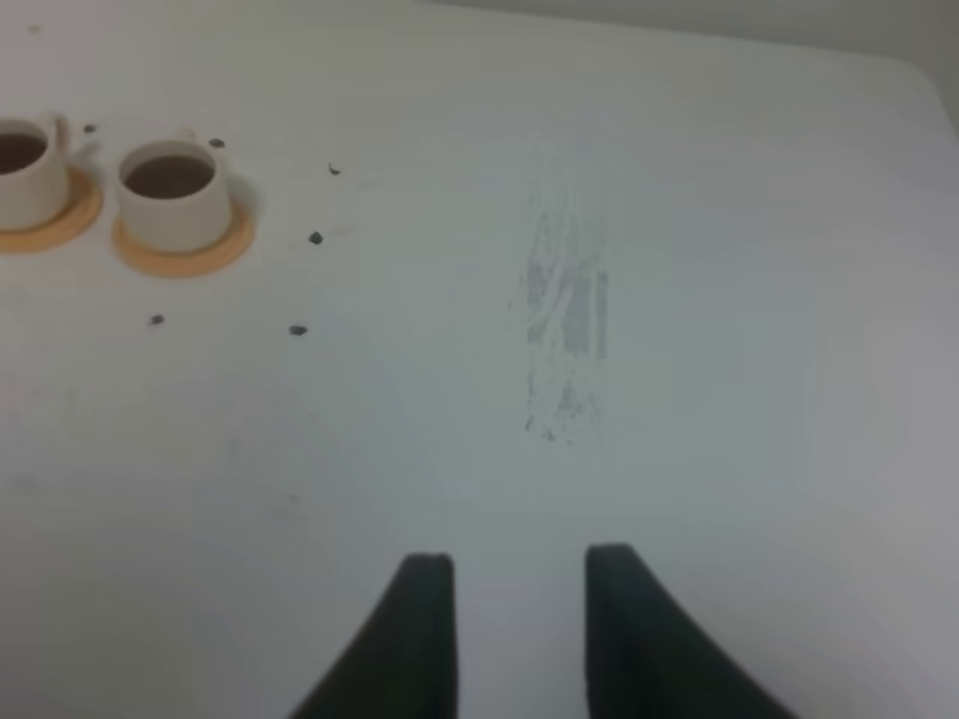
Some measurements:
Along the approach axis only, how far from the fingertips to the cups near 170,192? ~40.4 centimetres
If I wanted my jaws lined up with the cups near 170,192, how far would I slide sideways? Left: 16.1 centimetres
